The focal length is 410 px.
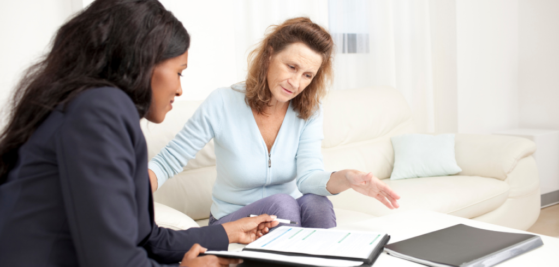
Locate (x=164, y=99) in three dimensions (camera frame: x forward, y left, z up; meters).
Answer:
(0.76, 0.22, 0.06)

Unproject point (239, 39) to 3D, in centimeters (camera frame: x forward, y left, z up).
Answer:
(252, 24, 58)

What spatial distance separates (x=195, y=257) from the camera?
2.55ft

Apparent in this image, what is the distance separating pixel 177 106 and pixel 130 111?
122 cm

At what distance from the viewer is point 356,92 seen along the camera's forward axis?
2.54 metres

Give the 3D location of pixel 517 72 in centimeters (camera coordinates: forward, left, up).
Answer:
(367, -214, 55)

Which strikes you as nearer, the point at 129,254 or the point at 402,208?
the point at 129,254

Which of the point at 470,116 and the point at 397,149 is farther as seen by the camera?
the point at 470,116

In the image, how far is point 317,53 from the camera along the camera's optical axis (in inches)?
58.2

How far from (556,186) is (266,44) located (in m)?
2.78

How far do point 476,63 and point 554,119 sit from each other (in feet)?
2.48

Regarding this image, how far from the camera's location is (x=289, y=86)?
4.75ft

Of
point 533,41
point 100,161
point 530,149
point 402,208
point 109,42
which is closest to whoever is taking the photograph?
point 100,161

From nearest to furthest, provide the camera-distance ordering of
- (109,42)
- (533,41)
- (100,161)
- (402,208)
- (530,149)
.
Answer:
(100,161) → (109,42) → (402,208) → (530,149) → (533,41)

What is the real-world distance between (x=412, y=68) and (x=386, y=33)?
0.44 metres

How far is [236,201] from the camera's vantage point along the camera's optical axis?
145 cm

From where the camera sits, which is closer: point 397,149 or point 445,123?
point 397,149

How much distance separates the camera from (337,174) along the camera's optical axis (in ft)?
4.28

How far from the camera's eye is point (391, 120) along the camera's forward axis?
2.58 m

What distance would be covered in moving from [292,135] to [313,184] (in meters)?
0.24

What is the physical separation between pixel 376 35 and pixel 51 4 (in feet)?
7.41

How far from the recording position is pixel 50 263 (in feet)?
1.91

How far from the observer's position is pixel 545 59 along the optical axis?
3.37 meters
